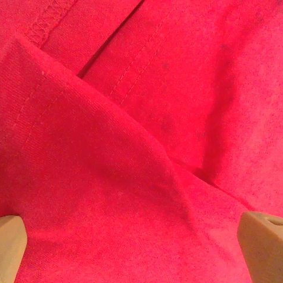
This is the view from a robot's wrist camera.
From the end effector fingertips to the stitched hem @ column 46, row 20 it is 9 cm.
